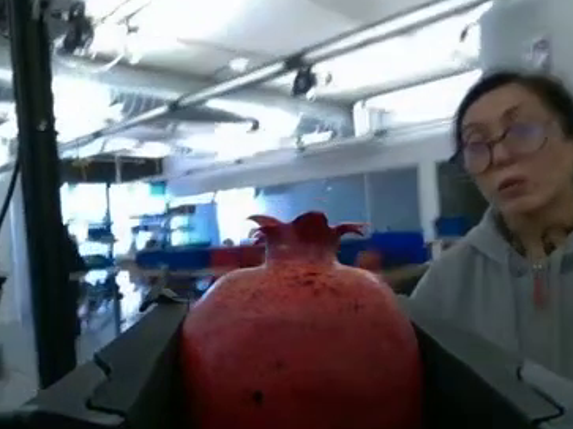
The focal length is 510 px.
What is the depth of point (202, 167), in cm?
551.9
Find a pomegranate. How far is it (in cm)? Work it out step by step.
Pixel: (302, 361)
Opposite edges: (179, 357), (419, 357)
Size in pixels = 419 - 179 = 240 px
Real size ≈ 3.9 cm
Distance from the camera = focal length × real size / size in pixels = 510 × 3.9 / 240 = 8.3 cm
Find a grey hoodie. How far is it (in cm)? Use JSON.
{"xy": [556, 298], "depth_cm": 62.7}
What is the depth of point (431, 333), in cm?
8.5
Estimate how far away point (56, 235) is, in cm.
56.3
